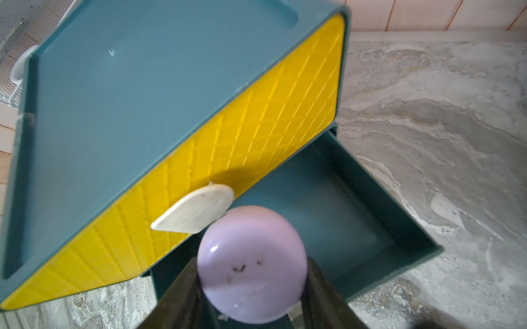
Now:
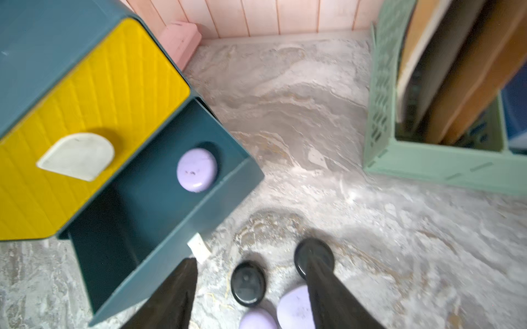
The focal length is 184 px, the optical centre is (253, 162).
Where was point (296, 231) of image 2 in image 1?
[407, 305]
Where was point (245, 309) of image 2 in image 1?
out of view
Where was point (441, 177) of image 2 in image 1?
out of view
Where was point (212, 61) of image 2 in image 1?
hidden
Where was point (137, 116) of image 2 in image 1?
[268, 156]
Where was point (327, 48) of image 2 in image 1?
[469, 53]
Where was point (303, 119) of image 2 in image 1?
[424, 150]
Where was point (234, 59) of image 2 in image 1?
hidden
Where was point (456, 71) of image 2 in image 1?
out of view
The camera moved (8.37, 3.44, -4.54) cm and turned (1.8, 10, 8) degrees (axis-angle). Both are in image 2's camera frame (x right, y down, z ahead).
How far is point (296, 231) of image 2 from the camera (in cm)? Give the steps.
In image 1: (407, 305)
Lens distortion: small, but non-square pixels can throw off triangulation
Depth ≈ 26.1 cm
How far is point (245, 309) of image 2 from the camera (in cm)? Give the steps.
In image 1: out of view, so can't triangulate
Depth ≈ 24.9 cm
